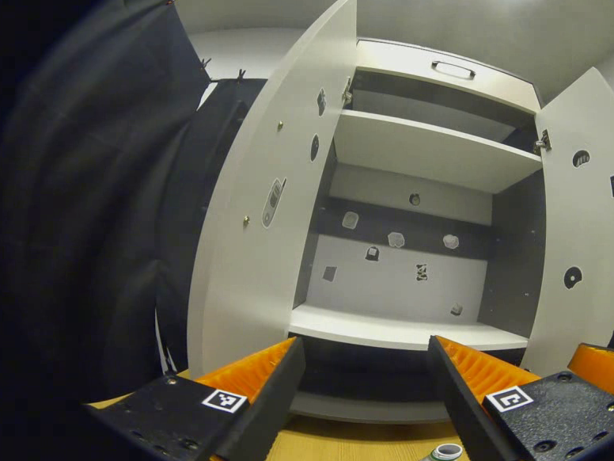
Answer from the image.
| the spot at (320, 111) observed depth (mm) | 311 |
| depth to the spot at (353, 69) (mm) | 433 |
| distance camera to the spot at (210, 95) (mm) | 984 |
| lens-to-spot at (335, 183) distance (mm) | 706 |
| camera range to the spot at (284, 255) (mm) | 307 |
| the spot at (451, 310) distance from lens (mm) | 590 |
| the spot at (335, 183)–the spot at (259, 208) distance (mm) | 526 |
